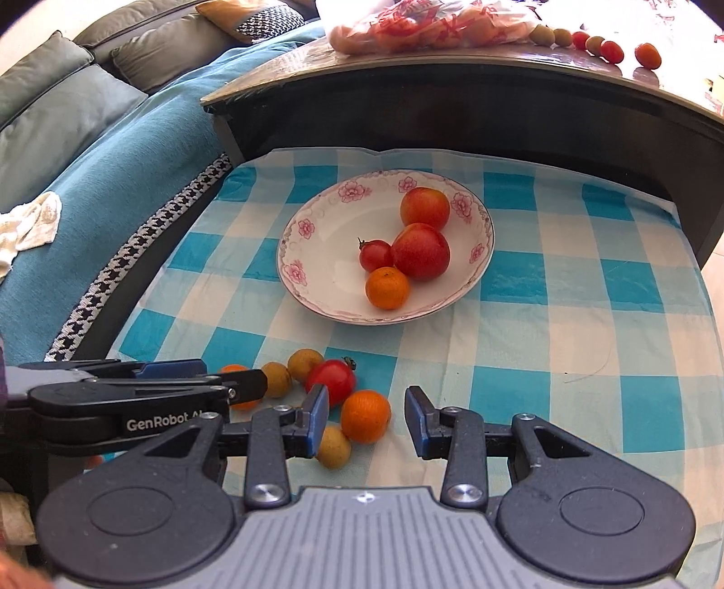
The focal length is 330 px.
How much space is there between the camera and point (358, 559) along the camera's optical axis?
0.136 ft

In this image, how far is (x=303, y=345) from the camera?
0.267m

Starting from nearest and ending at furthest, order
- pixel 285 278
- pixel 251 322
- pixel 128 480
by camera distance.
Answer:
1. pixel 128 480
2. pixel 285 278
3. pixel 251 322

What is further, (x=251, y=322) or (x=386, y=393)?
(x=251, y=322)

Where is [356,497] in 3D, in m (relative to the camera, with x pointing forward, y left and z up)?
(0.057, 0.001, -0.034)

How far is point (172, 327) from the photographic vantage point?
30.1 cm

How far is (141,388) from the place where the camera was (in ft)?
0.398

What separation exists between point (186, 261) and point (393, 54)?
315mm

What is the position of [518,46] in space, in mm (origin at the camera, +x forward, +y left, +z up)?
(236, -158, 277)

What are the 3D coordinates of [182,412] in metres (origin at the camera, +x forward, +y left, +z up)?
(0.122, 0.076, -0.041)

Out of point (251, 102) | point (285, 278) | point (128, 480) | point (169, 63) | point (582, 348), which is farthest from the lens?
point (169, 63)

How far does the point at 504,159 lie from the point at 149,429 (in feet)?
1.170

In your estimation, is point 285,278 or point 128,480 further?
point 285,278

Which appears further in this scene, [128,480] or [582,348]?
[582,348]

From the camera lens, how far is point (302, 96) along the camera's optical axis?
0.304 metres

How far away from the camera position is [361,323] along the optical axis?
227 millimetres

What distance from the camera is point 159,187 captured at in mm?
338

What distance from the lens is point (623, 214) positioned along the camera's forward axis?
0.265 meters

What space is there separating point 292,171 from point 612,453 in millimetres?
431

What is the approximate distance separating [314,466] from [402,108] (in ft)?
1.083

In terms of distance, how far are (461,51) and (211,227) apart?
340mm

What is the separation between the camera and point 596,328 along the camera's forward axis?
0.216 meters

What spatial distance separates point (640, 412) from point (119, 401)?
29.6cm
